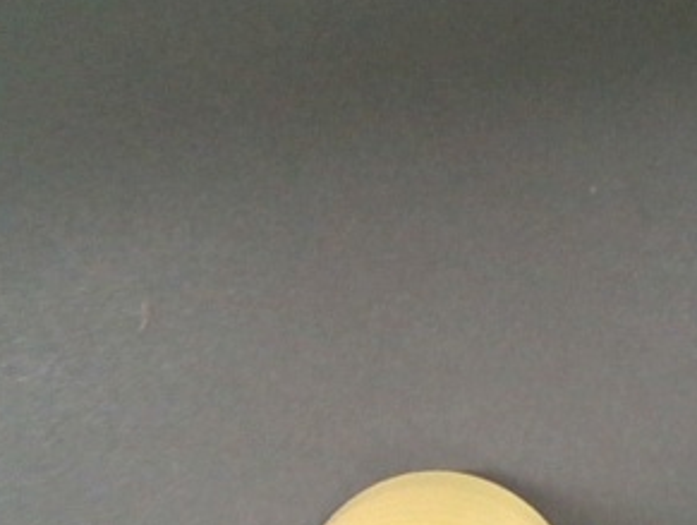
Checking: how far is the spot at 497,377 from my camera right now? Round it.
21 cm
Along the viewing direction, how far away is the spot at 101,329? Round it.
23 cm
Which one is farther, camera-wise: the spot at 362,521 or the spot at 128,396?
The spot at 128,396
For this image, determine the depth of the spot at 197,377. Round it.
22 cm
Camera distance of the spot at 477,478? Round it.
21 cm
